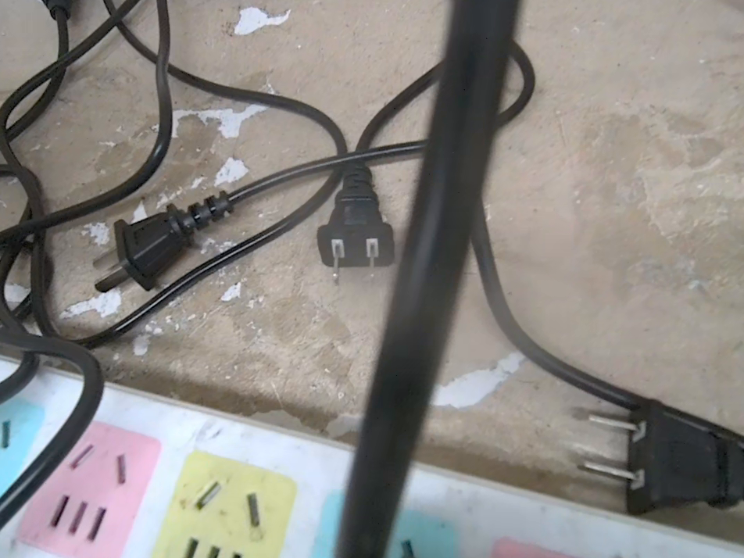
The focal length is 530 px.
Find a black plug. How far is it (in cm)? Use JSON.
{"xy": [358, 234], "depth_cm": 18.9}
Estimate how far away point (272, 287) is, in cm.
20.4
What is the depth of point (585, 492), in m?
0.153
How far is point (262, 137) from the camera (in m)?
0.243
